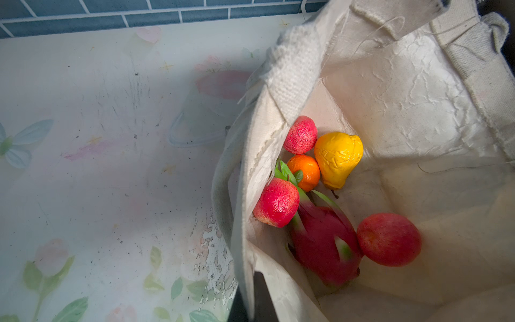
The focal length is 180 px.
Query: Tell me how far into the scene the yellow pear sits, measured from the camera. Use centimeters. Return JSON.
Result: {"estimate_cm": 24.0}
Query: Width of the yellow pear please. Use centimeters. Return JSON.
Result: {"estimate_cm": 6.0}
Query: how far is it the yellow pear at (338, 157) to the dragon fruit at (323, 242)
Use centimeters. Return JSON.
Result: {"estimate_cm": 10.4}
